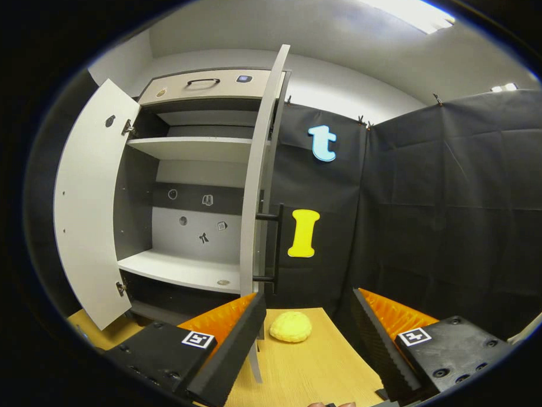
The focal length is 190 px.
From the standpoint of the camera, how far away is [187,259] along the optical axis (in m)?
0.68

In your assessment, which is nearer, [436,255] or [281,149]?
[436,255]

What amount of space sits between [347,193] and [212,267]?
921 mm

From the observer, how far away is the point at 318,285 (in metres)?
1.07

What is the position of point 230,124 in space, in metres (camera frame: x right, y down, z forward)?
(-0.183, -0.377, 0.732)

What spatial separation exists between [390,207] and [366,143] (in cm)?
61.5

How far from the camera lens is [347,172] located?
1136mm

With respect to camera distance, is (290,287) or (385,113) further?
(385,113)

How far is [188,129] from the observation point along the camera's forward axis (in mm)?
749

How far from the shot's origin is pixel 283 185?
3.544 feet

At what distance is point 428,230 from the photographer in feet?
1.98

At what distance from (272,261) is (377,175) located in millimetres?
875

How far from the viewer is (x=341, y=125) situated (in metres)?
1.17

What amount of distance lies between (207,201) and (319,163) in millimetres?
721

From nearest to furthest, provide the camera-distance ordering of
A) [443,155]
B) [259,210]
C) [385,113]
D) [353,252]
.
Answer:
1. [259,210]
2. [443,155]
3. [353,252]
4. [385,113]

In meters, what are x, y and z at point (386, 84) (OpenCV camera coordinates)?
(1.535, -1.997, 1.822)

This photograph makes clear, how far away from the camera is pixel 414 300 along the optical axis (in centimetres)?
55.7

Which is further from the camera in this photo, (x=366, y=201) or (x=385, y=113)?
(x=385, y=113)

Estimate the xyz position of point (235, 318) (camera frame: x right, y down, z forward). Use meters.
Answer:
(-0.027, 0.083, 0.100)

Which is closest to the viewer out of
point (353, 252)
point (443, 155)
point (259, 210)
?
point (259, 210)

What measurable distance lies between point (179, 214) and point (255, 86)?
2.032 ft

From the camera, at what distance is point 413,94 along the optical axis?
1.89m

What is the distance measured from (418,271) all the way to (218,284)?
81.5 centimetres
